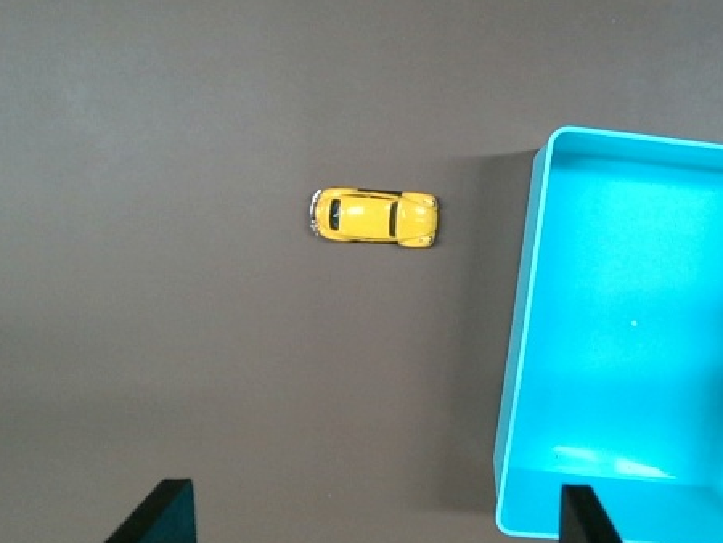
(1) What's the depth of the car at column 375, row 216 in this frame in millimetres?
Solution: 530
(2) Which is nearer to us in this shot, the bin at column 526, row 317 or the point at column 567, row 373?
Solution: bin at column 526, row 317
(3) distance from camera to the point at column 614, row 465 in millimetres?
Solution: 570
(4) the point at column 648, row 148 vs the point at column 277, row 63, which is further away
Solution: point at column 277, row 63
(5) If you measured straight from the bin at column 526, row 317 to the car at column 375, row 216 with a ruler, what would you get in millimetres?
Solution: 155
